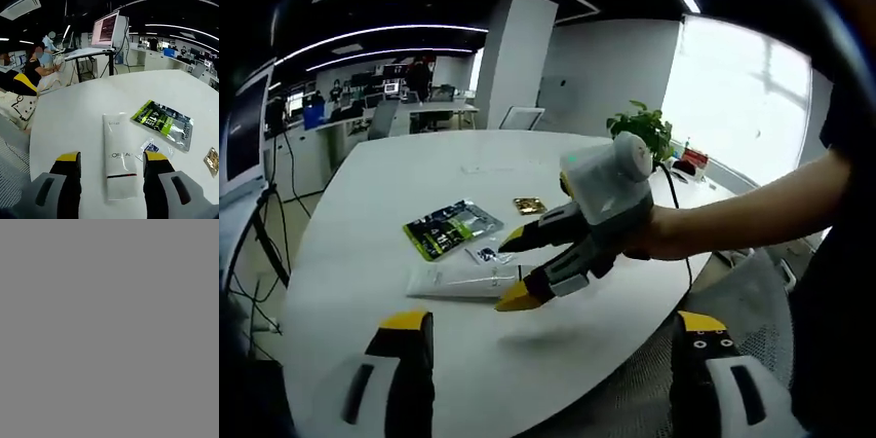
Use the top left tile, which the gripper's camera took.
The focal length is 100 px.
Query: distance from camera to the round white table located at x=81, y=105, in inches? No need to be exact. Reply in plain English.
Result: Looking through the camera, the round white table located at x=81, y=105 is about 11 in away.
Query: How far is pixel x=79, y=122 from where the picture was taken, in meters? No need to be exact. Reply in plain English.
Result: Seen from the camera, pixel x=79, y=122 lies at a depth of 0.22 m.
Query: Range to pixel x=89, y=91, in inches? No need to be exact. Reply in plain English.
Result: The depth of pixel x=89, y=91 is 14 in.
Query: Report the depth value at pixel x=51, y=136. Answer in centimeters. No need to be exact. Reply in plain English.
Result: Pixel x=51, y=136 has a depth from the camera of 19 cm.
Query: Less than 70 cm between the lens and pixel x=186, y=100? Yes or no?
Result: Yes.
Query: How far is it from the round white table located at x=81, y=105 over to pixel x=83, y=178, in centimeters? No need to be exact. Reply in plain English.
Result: The real-world distance between the round white table located at x=81, y=105 and pixel x=83, y=178 is approximately 21 cm.
